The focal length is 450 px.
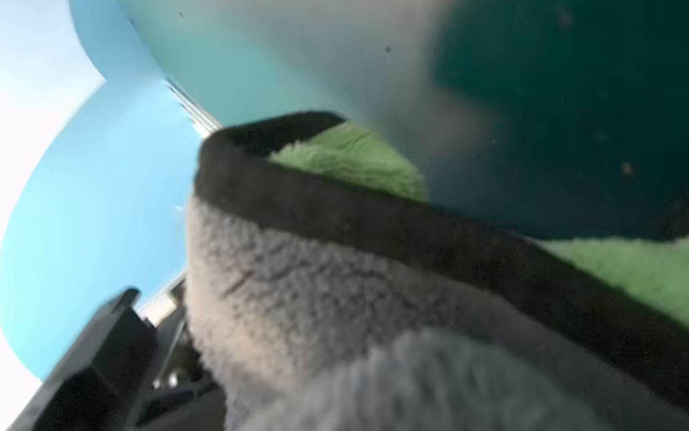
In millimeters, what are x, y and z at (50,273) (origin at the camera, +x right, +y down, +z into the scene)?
(-408, 73, 650)

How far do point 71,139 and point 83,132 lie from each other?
0.016 meters

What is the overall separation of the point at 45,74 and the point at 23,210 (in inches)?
6.72

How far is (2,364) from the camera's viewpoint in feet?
2.251

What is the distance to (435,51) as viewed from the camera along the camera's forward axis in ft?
0.373

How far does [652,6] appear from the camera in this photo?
2.53 inches

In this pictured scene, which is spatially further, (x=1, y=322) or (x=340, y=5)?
(x=1, y=322)

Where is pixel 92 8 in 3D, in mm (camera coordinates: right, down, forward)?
(-284, -220, 506)

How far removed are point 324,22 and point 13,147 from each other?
549mm

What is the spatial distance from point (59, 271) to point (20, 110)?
23.2cm

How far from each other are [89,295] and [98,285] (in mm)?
20

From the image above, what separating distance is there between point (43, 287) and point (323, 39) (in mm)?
667

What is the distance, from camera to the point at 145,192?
26.39 inches

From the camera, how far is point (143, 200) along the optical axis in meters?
0.676

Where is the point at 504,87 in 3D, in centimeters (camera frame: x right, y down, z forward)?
(3.8, -2.8, 10.3)

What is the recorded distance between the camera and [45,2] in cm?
48.1

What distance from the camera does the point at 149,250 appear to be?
0.724m

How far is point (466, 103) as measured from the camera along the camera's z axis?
11.9cm

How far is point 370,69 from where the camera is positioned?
0.146 meters
